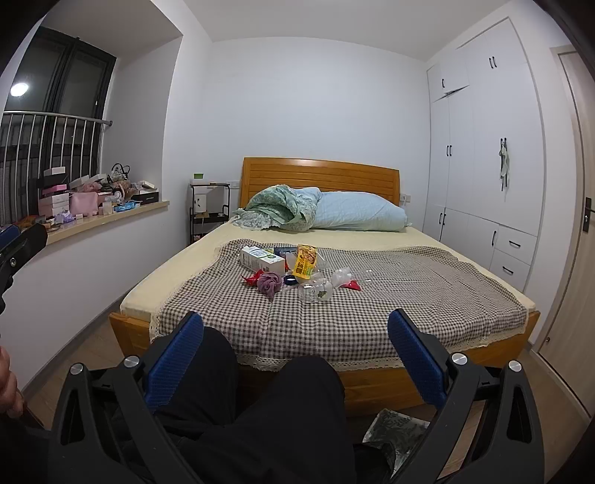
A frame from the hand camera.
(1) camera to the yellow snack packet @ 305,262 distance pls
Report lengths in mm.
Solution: Approximately 786mm
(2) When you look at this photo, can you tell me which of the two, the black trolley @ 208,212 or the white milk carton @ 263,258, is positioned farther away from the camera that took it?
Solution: The black trolley
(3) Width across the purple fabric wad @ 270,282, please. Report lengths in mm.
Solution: Approximately 75mm
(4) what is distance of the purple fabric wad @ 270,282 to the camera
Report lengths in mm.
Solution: Approximately 692mm
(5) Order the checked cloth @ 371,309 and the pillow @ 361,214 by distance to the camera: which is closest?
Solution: The checked cloth
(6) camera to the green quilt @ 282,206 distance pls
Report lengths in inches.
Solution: Approximately 62.2in
